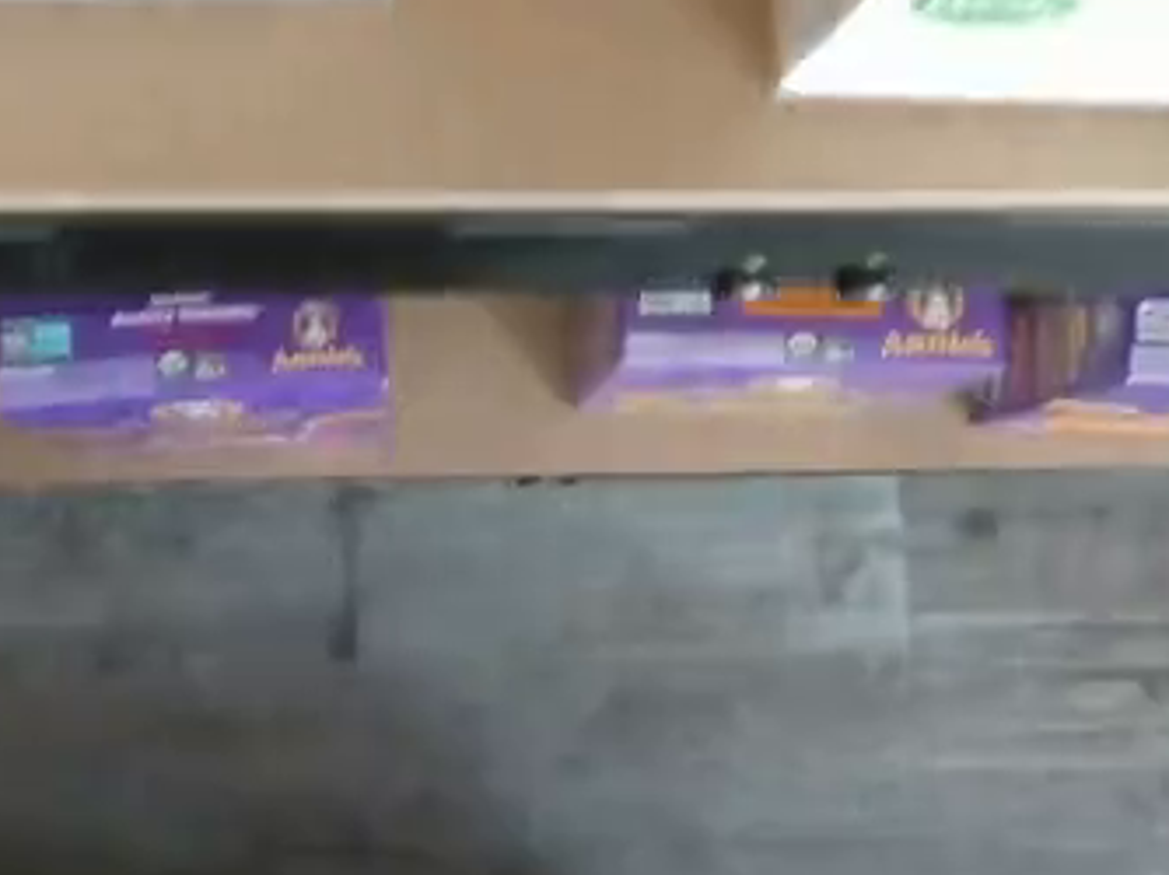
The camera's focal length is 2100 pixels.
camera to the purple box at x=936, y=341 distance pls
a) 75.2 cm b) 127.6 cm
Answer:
a
